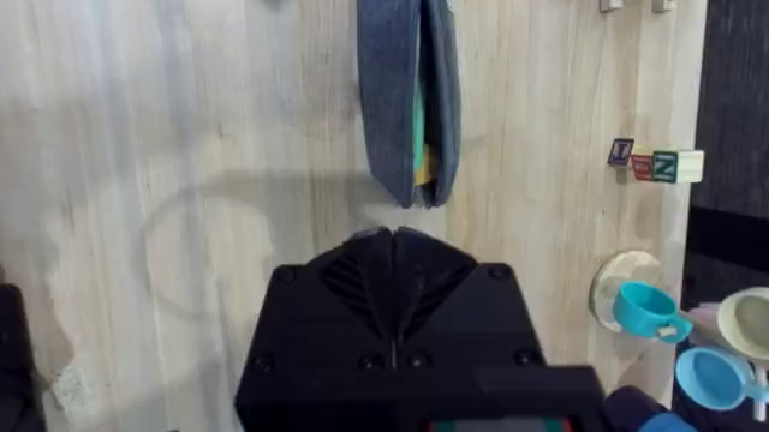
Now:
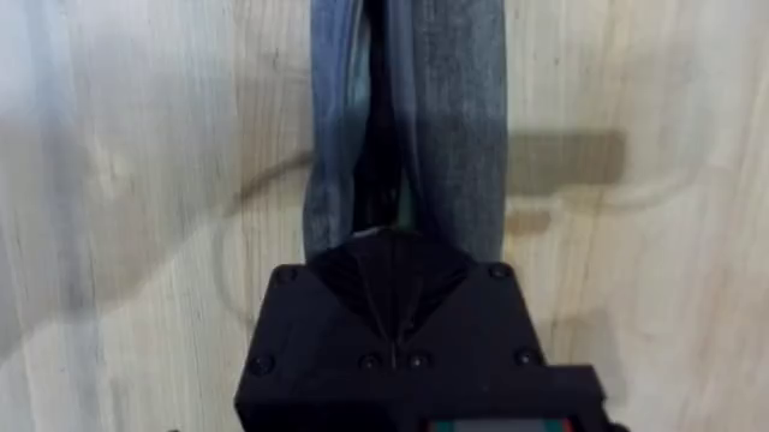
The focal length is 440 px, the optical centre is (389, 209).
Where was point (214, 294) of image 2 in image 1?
[292, 208]
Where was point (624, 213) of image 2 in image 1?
[516, 134]
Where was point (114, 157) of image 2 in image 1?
[222, 124]
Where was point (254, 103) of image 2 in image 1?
[314, 85]
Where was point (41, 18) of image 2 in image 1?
[172, 35]
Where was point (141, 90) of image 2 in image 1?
[241, 79]
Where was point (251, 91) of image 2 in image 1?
[312, 77]
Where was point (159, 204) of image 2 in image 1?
[254, 152]
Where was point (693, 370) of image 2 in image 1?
[558, 217]
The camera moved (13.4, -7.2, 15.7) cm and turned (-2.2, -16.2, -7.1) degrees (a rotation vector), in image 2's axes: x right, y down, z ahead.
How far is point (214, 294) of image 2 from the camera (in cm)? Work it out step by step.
In image 1: (292, 208)
Lens distortion: small
Without the rotation = (292, 208) rotated by (2.2, 16.2, 7.1) degrees = (420, 187)
Shift in x = 420 - 214 = 206 px
Pixels from centre = 420 - 389 = 31 px
Depth = (focal length * move right - pixels from centre * move ahead) / shift = (440 * 13.4 - 31 * 15.7) / 206 = (5896 - 486.7) / 206 = 5409.3 / 206 = 26.3 cm
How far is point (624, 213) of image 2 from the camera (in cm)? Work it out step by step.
In image 1: (516, 134)
Lens distortion: small
Without the rotation = (516, 134) rotated by (2.2, 16.2, 7.1) degrees = (680, 132)
Shift in y = 132 - 213 = -81 px
Pixels from centre = 132 - 209 = -77 px
Depth = (focal length * move down - pixels from centre * move ahead) / shift = (440 * (-7.2) - (-77) * 15.7) / (-81) = (-3168 - (-1208.9)) / (-81) = -1959.1 / (-81) = 24.2 cm
